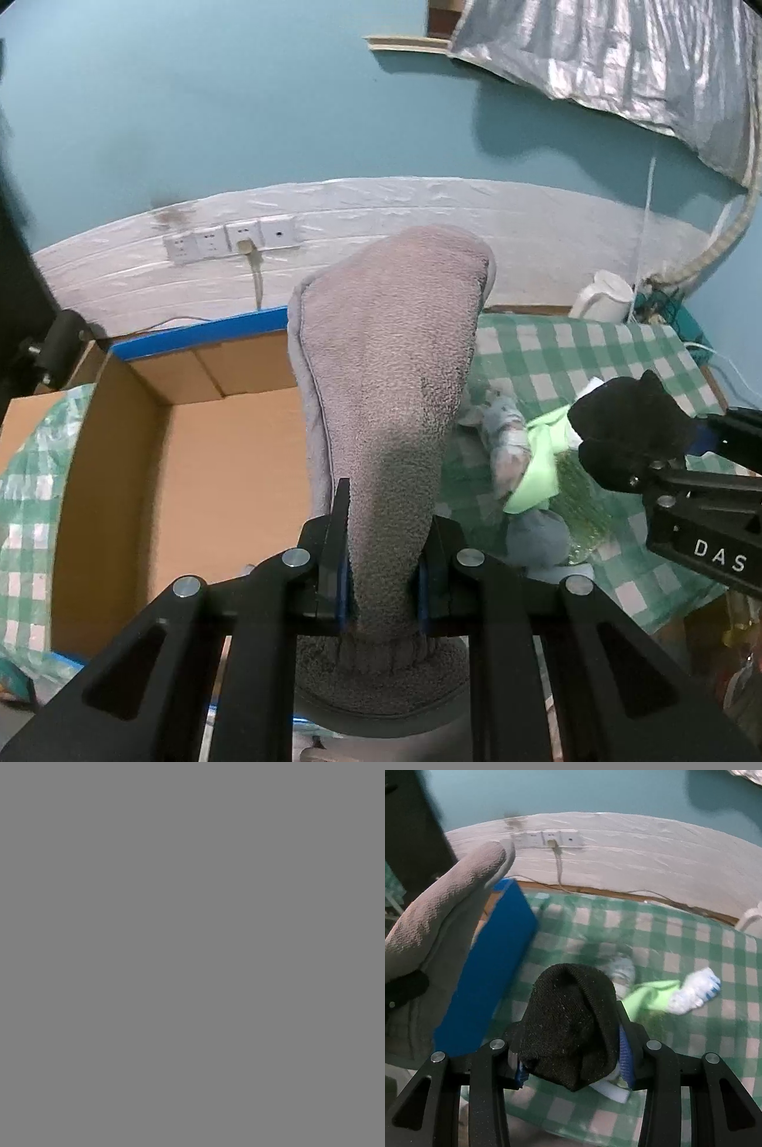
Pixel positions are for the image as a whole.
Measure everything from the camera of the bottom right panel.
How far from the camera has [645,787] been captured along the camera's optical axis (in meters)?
0.444

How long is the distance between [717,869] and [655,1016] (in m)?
0.662

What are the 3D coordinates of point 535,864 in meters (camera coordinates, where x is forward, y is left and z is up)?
(0.908, 0.183, 0.454)

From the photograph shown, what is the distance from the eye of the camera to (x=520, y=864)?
929 mm

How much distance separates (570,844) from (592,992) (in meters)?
0.823

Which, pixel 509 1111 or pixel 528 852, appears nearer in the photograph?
pixel 509 1111

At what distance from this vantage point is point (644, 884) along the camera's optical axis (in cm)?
79.7

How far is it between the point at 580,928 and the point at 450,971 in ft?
0.871

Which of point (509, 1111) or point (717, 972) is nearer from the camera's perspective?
point (509, 1111)

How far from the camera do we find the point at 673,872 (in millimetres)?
685

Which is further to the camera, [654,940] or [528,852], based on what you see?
[528,852]

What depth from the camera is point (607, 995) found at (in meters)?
0.091

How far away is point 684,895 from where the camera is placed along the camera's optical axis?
2.460 ft

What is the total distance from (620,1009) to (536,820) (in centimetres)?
85.0

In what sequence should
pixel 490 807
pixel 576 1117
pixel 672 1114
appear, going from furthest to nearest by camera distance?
pixel 490 807 → pixel 576 1117 → pixel 672 1114

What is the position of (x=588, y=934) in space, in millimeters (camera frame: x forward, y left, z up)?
(367, -26, 44)

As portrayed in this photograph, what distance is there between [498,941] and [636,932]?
233 millimetres

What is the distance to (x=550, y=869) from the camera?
35.61 inches

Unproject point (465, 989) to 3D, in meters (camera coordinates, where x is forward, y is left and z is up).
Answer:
(0.227, 0.136, -0.040)

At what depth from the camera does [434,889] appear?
0.105 meters

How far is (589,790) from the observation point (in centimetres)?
51.6

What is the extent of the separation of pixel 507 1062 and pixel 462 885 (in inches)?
4.21

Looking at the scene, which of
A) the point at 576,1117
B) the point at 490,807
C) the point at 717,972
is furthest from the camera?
the point at 490,807
